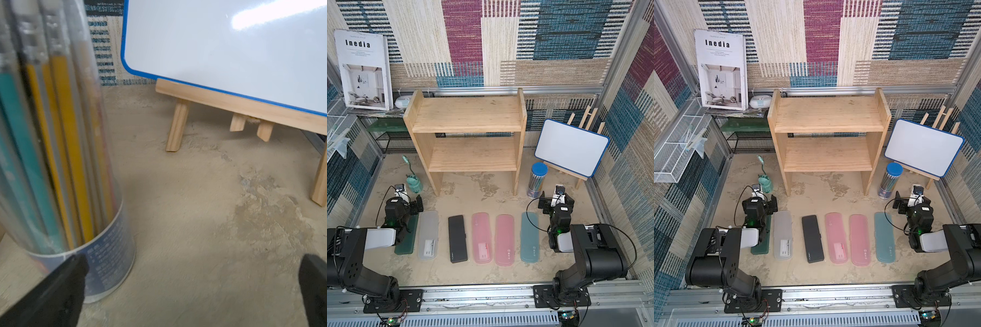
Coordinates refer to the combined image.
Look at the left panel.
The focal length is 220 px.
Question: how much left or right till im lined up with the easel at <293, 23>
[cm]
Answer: right: 9.2 cm

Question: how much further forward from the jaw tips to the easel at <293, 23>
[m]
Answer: 0.172 m

